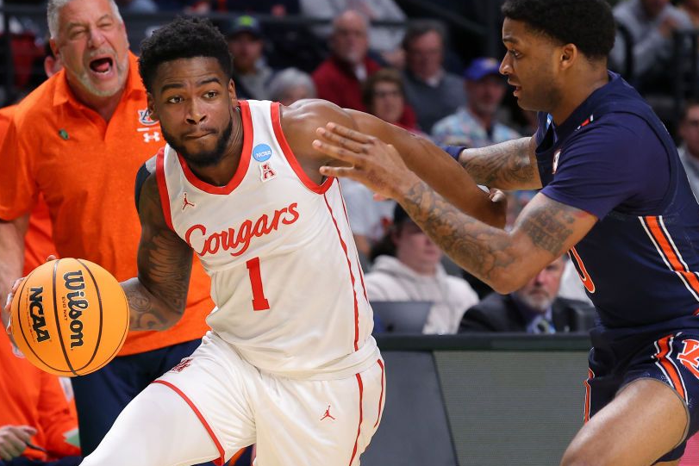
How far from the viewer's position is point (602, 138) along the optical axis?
25.8ft

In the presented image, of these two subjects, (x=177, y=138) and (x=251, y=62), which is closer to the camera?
(x=177, y=138)

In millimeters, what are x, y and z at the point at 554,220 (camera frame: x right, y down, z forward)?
(646, -41, 7728)

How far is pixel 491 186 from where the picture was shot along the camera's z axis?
9496 millimetres

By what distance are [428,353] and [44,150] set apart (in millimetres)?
2119

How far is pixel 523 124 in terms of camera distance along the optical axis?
20648mm

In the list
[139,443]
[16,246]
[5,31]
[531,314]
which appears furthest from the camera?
[5,31]

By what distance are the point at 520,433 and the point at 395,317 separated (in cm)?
165

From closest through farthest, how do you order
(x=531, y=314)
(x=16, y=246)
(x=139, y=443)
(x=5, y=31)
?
(x=139, y=443), (x=16, y=246), (x=531, y=314), (x=5, y=31)

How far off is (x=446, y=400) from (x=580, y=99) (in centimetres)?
284

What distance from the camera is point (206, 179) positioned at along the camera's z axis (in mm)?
8235

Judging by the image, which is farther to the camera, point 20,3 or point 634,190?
point 20,3

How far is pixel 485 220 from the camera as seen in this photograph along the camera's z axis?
883 cm

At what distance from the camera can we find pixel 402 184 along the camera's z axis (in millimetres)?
7762

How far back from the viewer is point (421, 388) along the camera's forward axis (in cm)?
1091

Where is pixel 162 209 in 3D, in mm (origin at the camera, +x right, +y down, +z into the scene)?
(-643, -80, 8455)

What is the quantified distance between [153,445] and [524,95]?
182cm

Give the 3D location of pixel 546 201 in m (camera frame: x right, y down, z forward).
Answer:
(0.63, -0.10, 7.81)

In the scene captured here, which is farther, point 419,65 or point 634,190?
point 419,65

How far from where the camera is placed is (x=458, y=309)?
47.7 feet

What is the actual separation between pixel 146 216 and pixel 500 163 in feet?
5.04

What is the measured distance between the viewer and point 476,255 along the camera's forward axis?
7.81 metres

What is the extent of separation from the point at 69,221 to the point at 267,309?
1949 millimetres
